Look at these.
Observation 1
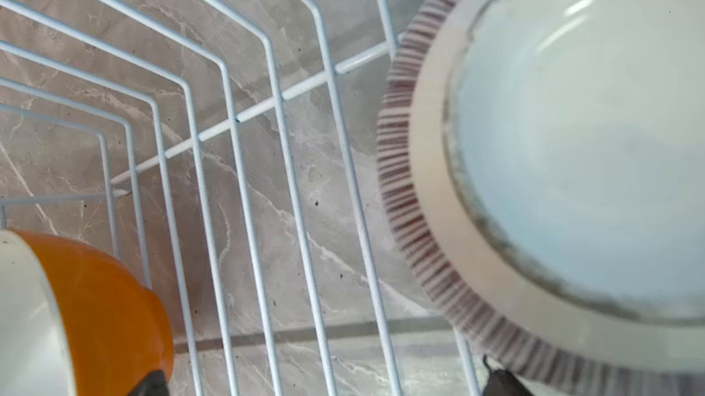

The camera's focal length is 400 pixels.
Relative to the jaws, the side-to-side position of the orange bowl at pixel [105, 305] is 3.2 in to the left.
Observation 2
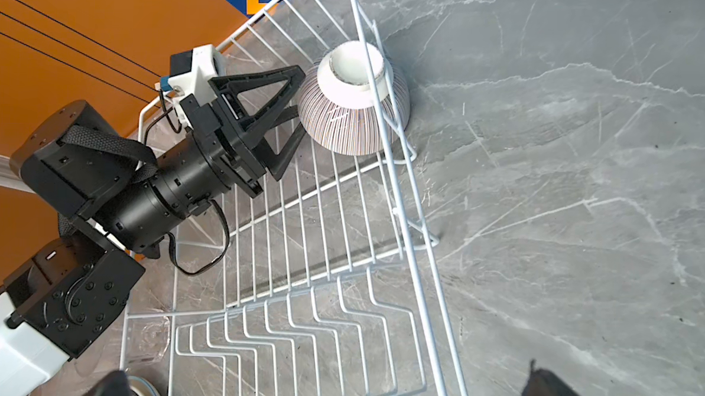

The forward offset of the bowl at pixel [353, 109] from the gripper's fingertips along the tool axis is 11.1 in.
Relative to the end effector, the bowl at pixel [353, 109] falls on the right.
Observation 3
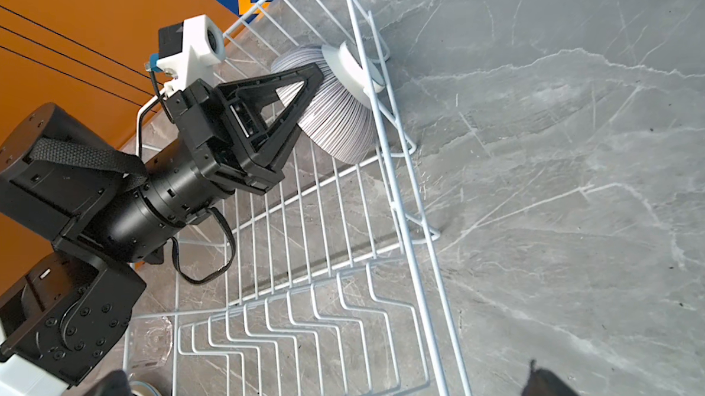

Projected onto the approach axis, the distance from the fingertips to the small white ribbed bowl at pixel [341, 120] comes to 9.8 in.
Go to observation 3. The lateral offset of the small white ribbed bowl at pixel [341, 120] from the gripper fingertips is 0.6 in to the right.
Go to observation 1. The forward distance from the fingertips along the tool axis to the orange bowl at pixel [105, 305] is 2.0 in.
